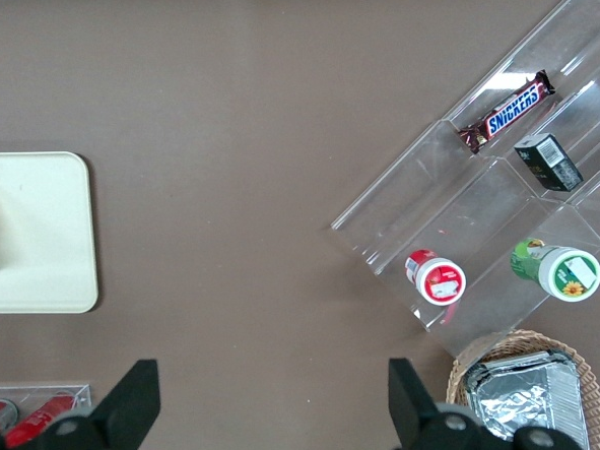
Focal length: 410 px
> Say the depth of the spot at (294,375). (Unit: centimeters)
65.5 cm
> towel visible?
no
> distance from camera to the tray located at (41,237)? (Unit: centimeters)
64.2 cm
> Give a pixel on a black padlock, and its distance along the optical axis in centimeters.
This photo doesn't show any black padlock.
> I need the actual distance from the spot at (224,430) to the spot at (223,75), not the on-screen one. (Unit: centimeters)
56.7 cm
